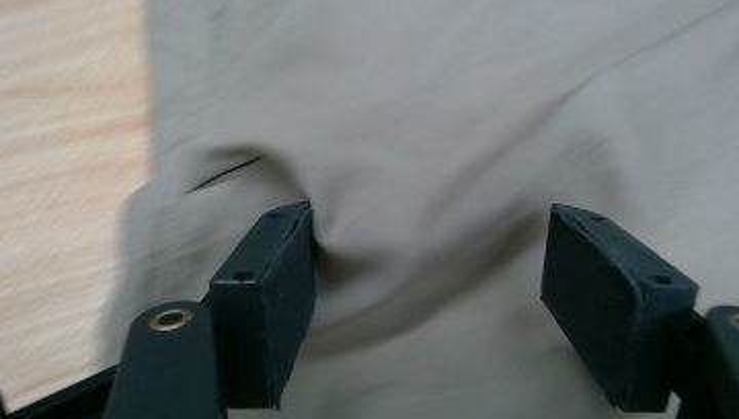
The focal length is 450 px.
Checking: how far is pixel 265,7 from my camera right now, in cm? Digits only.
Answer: 16.0
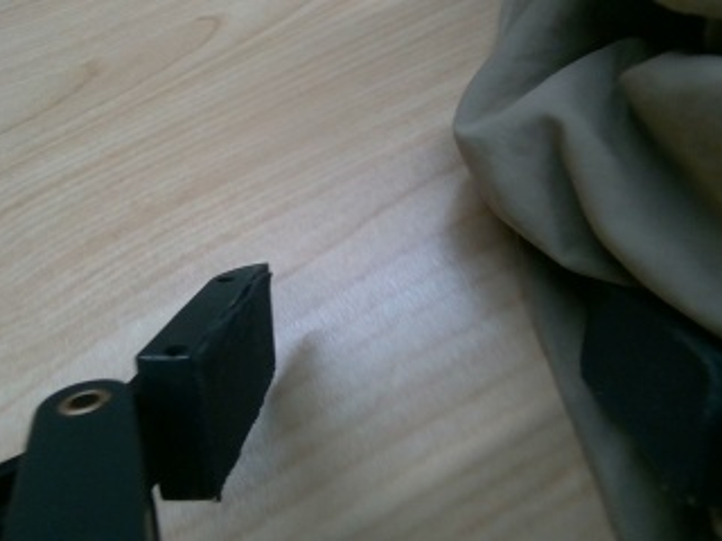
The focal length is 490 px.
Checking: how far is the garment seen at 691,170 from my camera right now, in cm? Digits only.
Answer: 7.0
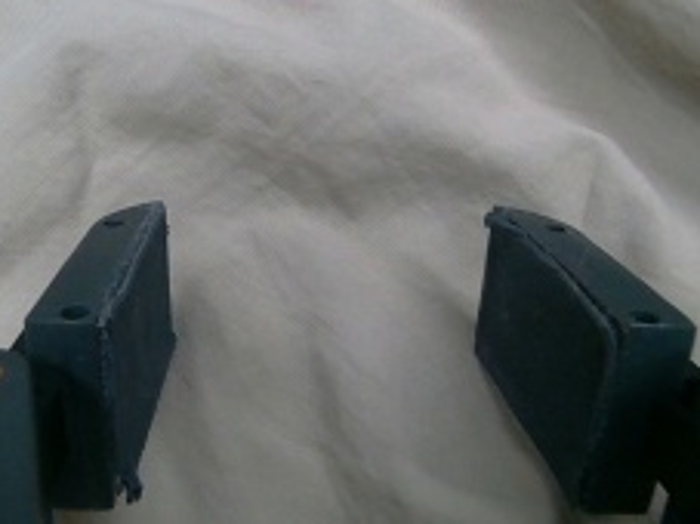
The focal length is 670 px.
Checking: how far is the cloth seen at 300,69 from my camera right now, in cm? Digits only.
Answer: 14.9
